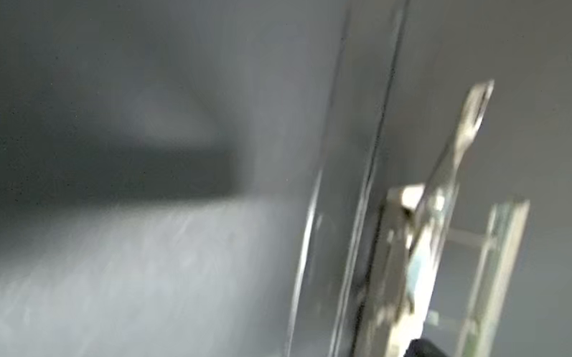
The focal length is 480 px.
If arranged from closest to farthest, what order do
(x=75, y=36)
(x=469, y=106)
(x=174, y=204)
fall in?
1. (x=75, y=36)
2. (x=174, y=204)
3. (x=469, y=106)

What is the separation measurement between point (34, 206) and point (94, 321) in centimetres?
3.2

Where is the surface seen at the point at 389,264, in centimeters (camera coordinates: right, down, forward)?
(2.6, 2.1, 15.2)

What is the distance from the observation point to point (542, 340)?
0.719ft

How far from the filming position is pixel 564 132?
0.175 meters

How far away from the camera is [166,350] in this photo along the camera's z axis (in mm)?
124

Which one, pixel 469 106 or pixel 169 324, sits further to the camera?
pixel 469 106

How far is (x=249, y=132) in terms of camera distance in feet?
0.363

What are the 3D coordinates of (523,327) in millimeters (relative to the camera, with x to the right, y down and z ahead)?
(80, 47, 208)

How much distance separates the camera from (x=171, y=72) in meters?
0.095

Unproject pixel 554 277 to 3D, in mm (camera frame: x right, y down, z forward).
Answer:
(90, 30, 206)

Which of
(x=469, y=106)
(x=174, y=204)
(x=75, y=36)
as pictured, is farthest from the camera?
(x=469, y=106)

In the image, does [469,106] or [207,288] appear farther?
[469,106]

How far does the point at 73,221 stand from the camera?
9.9 cm

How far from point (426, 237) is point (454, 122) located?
31 millimetres

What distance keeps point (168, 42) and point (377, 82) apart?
0.055 metres

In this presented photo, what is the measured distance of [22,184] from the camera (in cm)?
9.0

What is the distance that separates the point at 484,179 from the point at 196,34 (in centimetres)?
10.4

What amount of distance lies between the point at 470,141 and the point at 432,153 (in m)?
0.013

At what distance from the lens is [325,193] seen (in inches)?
5.19

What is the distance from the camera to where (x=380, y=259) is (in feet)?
0.497

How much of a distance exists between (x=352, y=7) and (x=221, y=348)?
86mm

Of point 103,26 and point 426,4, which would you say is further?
point 426,4
